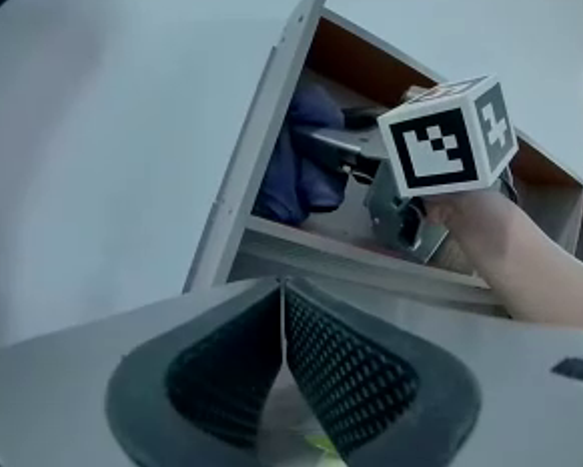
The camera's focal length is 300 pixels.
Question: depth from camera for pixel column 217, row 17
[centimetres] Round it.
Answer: 32

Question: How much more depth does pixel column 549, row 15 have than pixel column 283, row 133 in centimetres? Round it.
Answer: 23

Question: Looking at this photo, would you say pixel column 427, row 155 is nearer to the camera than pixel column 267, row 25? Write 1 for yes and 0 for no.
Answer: 1

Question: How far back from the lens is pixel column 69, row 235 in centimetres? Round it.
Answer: 34

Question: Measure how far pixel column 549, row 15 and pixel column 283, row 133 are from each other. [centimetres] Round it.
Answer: 88

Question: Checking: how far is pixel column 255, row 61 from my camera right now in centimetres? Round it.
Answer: 35

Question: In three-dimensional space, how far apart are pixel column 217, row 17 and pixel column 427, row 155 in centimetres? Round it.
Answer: 33

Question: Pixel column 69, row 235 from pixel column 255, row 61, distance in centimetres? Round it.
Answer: 33

